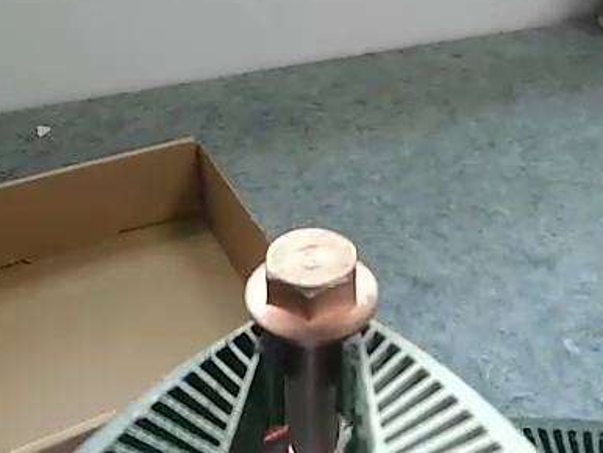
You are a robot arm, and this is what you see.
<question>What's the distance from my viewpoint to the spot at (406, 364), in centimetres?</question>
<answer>11.1 centimetres</answer>
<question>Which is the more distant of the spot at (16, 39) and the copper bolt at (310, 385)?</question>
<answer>the spot at (16, 39)</answer>
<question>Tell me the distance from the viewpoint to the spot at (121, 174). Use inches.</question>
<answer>14.5 inches</answer>
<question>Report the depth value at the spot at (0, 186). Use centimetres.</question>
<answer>33.9 centimetres</answer>
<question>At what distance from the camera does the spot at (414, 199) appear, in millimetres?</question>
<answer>443 millimetres</answer>
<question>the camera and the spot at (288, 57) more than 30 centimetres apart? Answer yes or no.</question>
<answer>yes</answer>
